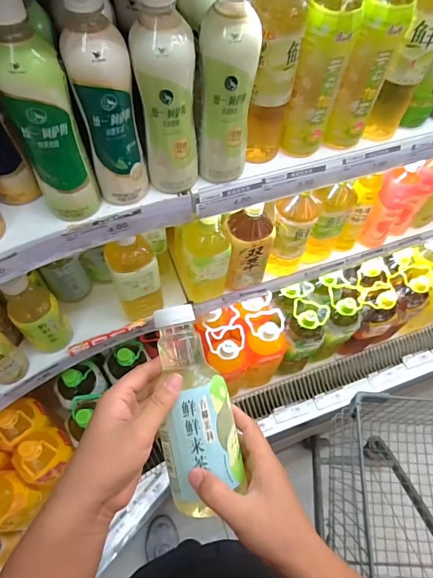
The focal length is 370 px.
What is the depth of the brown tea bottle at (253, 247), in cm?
69.4
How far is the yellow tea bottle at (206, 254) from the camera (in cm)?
67.5
